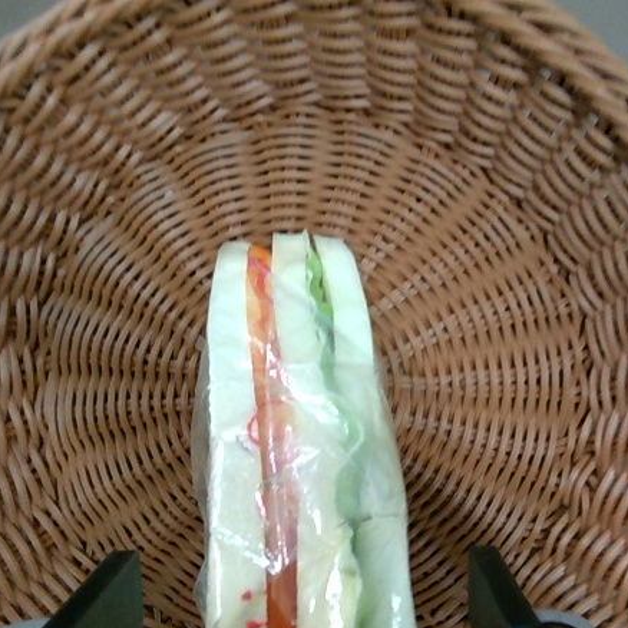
Camera frame vertical offset sign from the gripper axis for the wrapped wedge sandwich seen at (x=304, y=502): up
sensor-to-wrapped wedge sandwich seen at (x=304, y=502) distance: 12.9 cm
side shift to align with the wrapped wedge sandwich seen at (x=304, y=502): right: 0.3 cm
